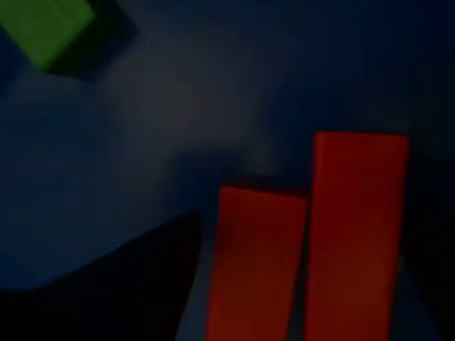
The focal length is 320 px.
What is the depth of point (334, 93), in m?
0.114
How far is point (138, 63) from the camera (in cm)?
11.9
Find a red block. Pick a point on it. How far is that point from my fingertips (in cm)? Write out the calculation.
Where the fingertips would meet: at (301, 220), depth ≈ 10.9 cm
Red block: at (360, 159), depth ≈ 10.2 cm
Ahead = object depth - fingertip depth = 10.2 - 10.9 = -0.7 cm
Right of the fingertips ≈ 1.8 cm
Down from the fingertips ≈ -2.1 cm
Total distance = √(ahead² + right² + down²) = √((-0.7)² + 1.8² + (-2.1)²) = 2.9 cm
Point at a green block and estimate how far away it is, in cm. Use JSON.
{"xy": [44, 17], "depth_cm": 10.4}
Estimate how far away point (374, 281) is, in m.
0.106
